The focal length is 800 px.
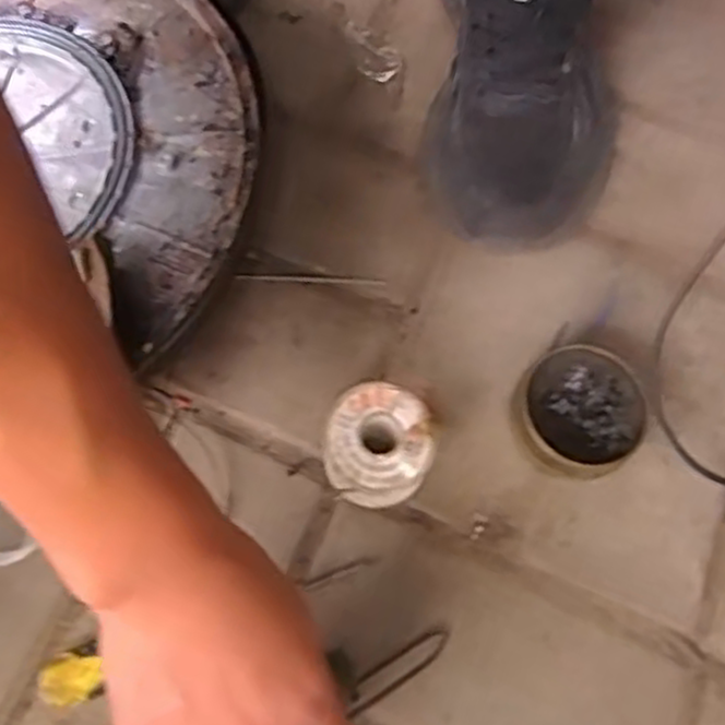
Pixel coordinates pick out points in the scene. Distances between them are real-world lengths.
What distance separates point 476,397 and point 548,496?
0.209ft

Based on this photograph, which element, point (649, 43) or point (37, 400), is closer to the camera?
point (37, 400)

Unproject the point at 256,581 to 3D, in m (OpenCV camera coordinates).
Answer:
(-0.041, 0.081, 0.307)

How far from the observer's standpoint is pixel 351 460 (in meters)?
0.40

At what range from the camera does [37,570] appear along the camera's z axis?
42.1cm

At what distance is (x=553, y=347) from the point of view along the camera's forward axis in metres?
0.47

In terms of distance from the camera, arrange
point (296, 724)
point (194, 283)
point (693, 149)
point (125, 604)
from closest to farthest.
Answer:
point (125, 604) → point (296, 724) → point (194, 283) → point (693, 149)

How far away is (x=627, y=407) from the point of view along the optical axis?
0.43 metres

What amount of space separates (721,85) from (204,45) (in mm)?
343

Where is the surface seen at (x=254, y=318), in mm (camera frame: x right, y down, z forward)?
(-65, -27, 472)

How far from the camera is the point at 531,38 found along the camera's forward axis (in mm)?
433

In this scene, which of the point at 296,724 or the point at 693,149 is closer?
the point at 296,724

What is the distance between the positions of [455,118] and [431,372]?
0.483 ft

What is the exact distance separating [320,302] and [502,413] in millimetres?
122

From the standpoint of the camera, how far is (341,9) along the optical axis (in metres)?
0.54

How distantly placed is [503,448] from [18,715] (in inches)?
11.05

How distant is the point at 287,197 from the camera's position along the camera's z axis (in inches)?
19.47

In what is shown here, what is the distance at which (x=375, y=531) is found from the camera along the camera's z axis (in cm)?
43.4

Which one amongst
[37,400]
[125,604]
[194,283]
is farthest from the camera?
[194,283]

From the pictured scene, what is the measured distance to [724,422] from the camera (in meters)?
0.46

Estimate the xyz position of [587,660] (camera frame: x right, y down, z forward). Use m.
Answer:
(0.110, 0.145, 0.420)

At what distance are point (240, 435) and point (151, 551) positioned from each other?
17.6 centimetres

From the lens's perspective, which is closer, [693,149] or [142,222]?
[142,222]
